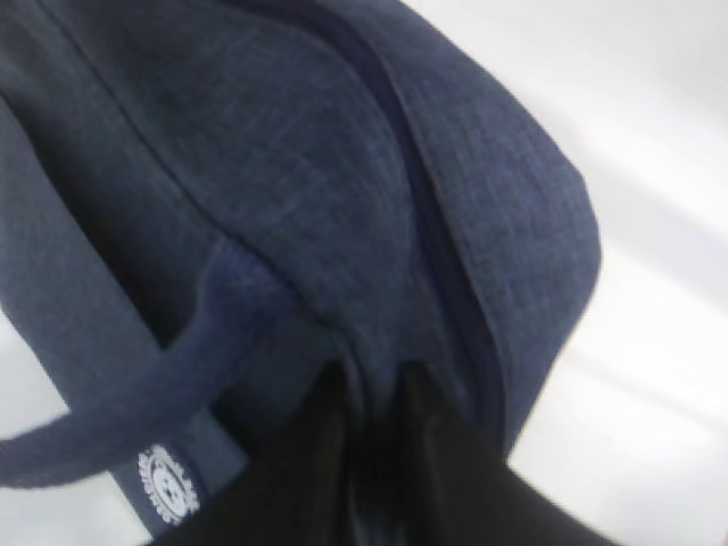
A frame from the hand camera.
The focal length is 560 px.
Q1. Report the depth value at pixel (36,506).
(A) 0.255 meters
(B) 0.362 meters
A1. (A) 0.255 meters

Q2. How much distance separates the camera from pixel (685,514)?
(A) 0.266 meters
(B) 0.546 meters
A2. (A) 0.266 meters

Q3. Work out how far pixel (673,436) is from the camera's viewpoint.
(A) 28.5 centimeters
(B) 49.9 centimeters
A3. (A) 28.5 centimeters

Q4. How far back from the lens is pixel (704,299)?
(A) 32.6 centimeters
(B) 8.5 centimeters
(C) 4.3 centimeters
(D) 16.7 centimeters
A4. (A) 32.6 centimeters

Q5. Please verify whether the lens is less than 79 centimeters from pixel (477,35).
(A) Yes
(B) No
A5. (A) Yes

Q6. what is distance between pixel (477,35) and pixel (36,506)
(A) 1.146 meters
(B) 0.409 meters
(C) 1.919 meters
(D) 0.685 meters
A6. (B) 0.409 meters

